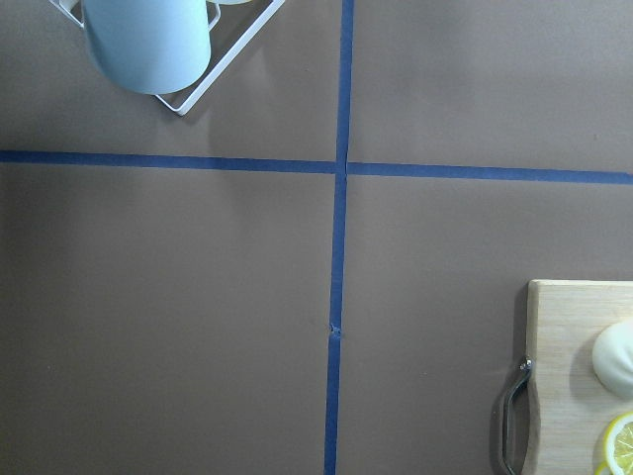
pixel (x=166, y=386) z distance from camera (cm) ... 36.8
lens-to-pixel (x=10, y=269) distance (cm) ... 36.9
pixel (x=322, y=276) depth (from camera) (cm) ... 36.8
depth to pixel (x=295, y=56) (cm) ... 36.9
